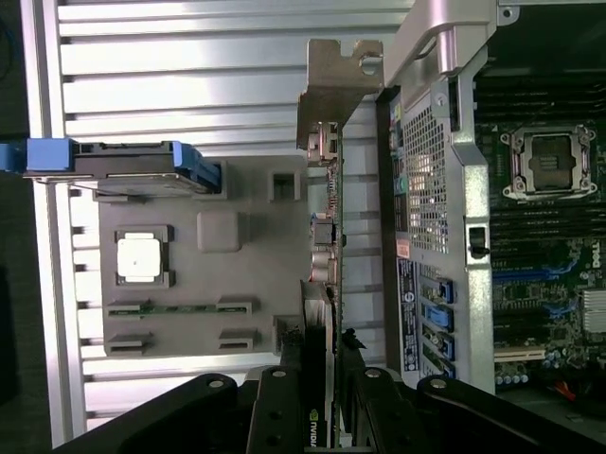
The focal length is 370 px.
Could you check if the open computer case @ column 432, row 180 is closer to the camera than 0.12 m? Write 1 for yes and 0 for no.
0
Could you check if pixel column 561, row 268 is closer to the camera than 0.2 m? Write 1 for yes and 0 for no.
0
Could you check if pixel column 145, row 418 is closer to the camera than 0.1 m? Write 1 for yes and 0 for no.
1
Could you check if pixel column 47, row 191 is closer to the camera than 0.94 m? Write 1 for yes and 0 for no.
1
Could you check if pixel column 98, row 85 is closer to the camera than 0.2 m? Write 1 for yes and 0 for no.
0
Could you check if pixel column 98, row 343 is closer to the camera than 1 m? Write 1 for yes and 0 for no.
1
